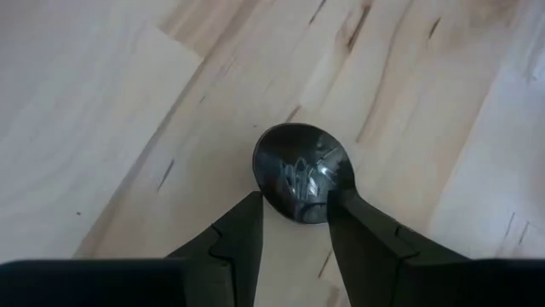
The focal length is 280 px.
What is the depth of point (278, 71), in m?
0.122
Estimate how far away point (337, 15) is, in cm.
13.1
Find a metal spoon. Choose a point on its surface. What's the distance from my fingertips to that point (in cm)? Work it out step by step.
Where the fingertips would meet: at (299, 204), depth ≈ 11.0 cm
Metal spoon: at (301, 162), depth ≈ 11.2 cm
Ahead = object depth - fingertip depth = 11.2 - 11.0 = 0.2 cm
Right of the fingertips ≈ 0.1 cm
Down from the fingertips ≈ -1.7 cm
Straight-line distance = √(ahead² + right² + down²) = √(0.2² + 0.1² + (-1.7)²) = 1.7 cm
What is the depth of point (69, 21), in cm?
10.5
